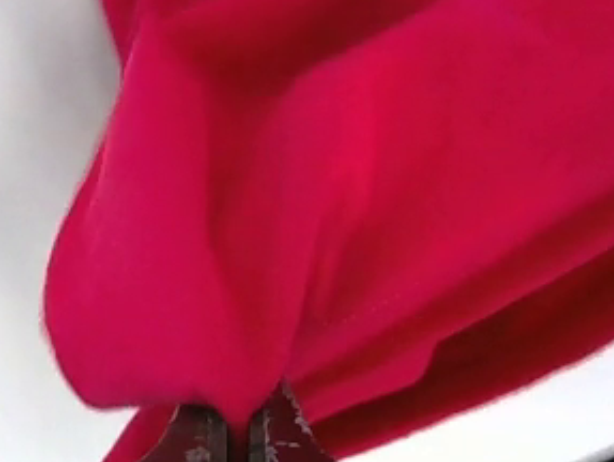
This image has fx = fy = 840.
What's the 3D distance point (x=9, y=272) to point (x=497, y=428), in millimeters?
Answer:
They're about 178 mm apart.
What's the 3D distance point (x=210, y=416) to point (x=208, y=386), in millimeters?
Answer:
They're about 12 mm apart.
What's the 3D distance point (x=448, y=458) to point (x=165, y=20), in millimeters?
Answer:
They're about 179 mm apart.
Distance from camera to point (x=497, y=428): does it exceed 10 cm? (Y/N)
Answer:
Y
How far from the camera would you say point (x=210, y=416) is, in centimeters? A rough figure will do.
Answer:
12 cm from the camera.
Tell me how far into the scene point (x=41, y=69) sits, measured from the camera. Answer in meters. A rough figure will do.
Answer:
Maybe 0.25 m.
